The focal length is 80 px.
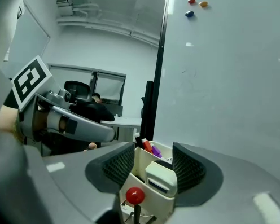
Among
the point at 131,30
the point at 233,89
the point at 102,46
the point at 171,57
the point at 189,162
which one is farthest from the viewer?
the point at 102,46

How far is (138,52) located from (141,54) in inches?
3.87

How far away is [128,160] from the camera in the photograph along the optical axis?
0.297 ft

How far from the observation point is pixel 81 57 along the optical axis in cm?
167.8

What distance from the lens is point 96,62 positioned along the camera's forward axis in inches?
70.87

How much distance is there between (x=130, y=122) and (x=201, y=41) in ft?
5.152

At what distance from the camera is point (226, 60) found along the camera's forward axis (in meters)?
0.099

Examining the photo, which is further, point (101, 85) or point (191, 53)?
point (101, 85)

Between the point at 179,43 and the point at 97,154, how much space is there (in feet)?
0.926

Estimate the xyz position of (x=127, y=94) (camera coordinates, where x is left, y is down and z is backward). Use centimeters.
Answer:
(30.5, -44.1, -208.1)

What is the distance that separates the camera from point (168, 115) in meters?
0.198

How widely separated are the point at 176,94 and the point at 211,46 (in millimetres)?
145

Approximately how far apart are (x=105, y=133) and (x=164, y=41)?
0.292m

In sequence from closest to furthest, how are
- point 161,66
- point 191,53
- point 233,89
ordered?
1. point 233,89
2. point 191,53
3. point 161,66

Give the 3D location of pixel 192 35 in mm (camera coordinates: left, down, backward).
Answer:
(-132, -199, -143)

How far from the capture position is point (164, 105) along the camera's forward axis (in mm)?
207

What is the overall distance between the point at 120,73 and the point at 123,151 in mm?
2178

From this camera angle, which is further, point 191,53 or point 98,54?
point 98,54

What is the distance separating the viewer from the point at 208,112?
0.134m

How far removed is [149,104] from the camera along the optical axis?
23.5 centimetres

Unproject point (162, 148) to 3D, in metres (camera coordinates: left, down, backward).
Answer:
(-0.053, 0.093, -0.202)

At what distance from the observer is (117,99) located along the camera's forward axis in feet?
7.589

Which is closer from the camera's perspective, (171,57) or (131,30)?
(171,57)
